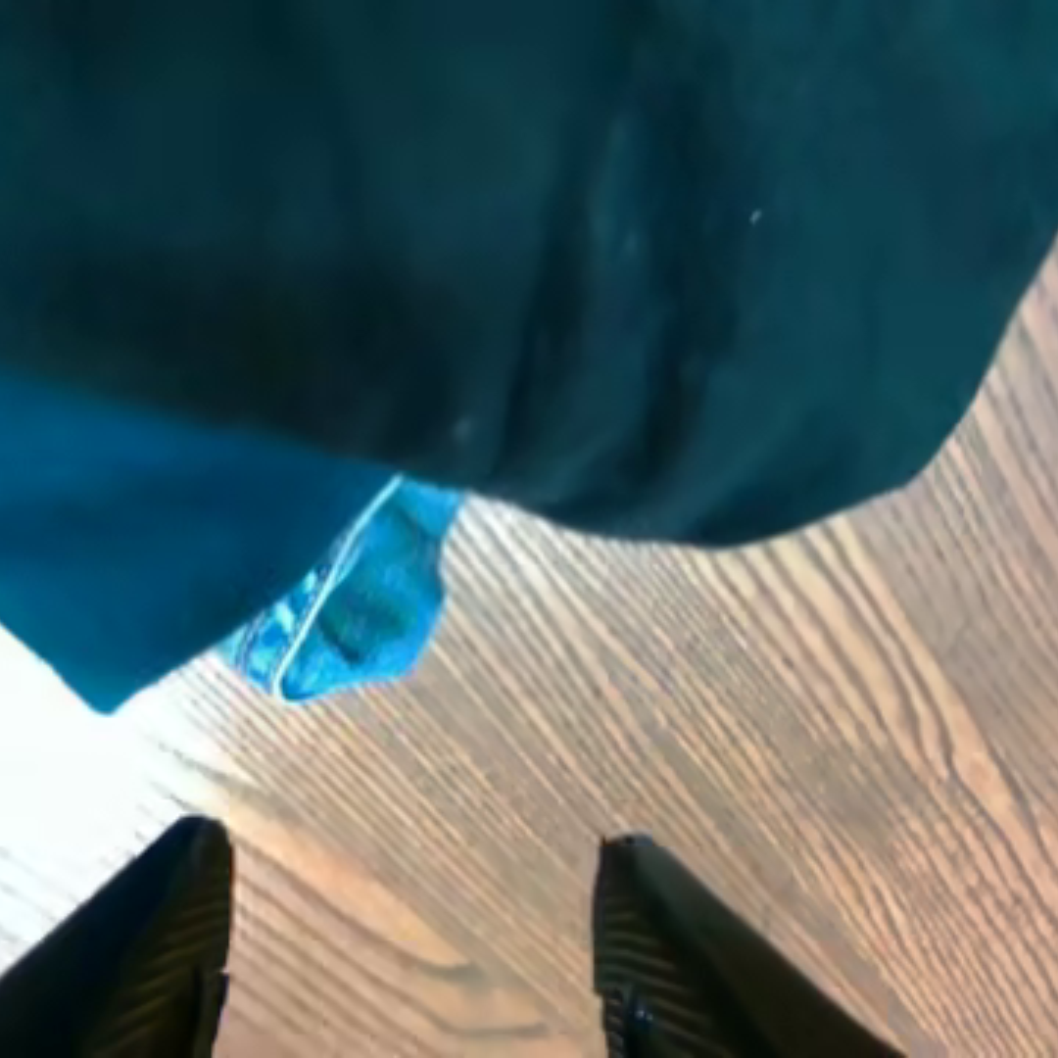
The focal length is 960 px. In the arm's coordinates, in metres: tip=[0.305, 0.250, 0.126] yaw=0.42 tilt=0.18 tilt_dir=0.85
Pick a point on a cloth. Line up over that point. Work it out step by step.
Cloth: at (336, 642)
Spot straight below the gripper: (322, 459)
Gap right in the picture ≈ 0.000 m
Gap up in the picture ≈ -0.027 m
Picture right, in the arm's axes = (cos(yaw), sin(yaw)) = (cos(0.42), sin(0.42)) = (0.913, 0.408)
Picture up, in the arm's axes = (-sin(yaw), cos(yaw)) = (-0.408, 0.913)
Move = gap right × picture right + gap up × picture up = 0.000 × (0.913, 0.408) + (-0.027) × (-0.408, 0.913) = (0.011, -0.025) m
New position = tip + move = (0.305, 0.250) + (0.011, -0.025) = (0.316, 0.225) m
Length of the move = √(0.011² + (-0.025)²) = 0.027 m
Already lined up (within 0.02 m)? 0.027 ≥ 0.02, so no
